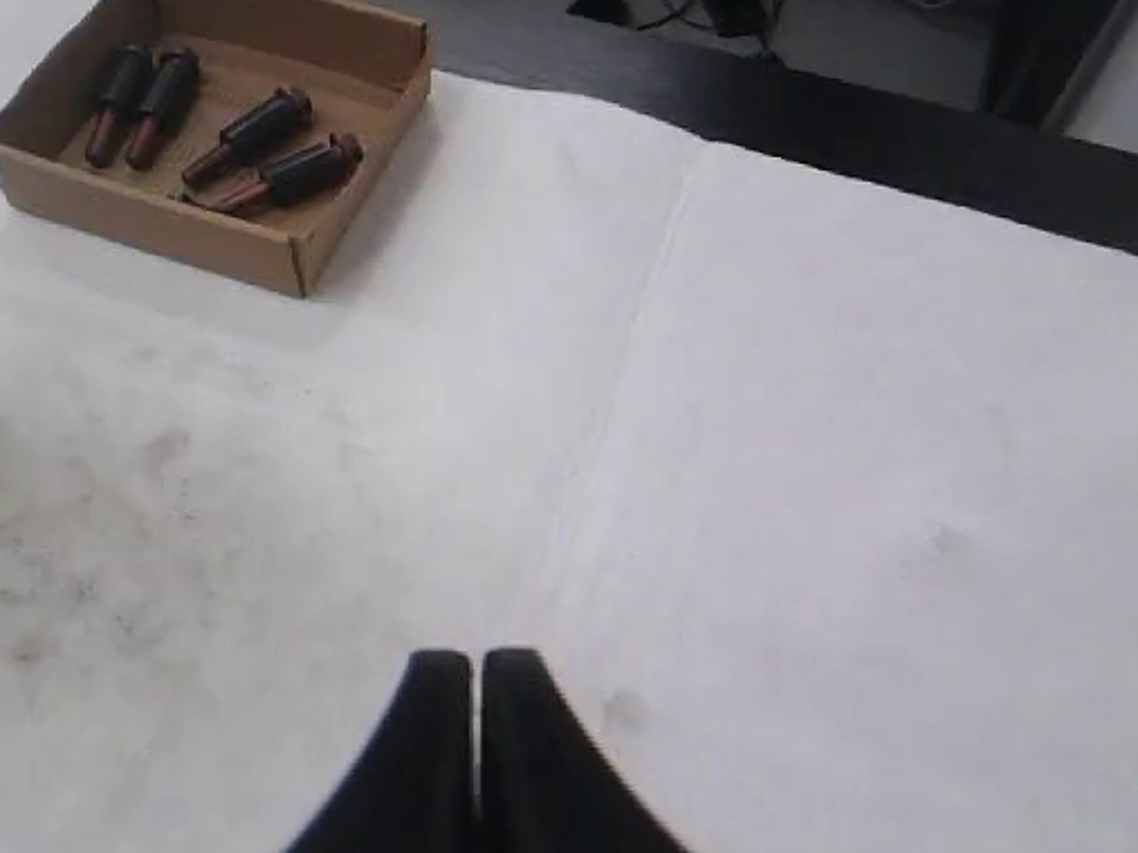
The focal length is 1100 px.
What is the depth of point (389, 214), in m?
0.52
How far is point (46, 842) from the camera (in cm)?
35.7
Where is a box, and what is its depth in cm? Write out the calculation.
Location: (142, 223)
Opposite edges: (43, 59), (387, 168)
Span in the image = sqrt((387 - 43)^2 + (168 - 59)^2) = 361 px
Real span ≈ 16.8 cm
Depth = focal length * real span / span in the image = 1100 * 16.8 / 361 = 51.2 cm
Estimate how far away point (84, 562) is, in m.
0.41
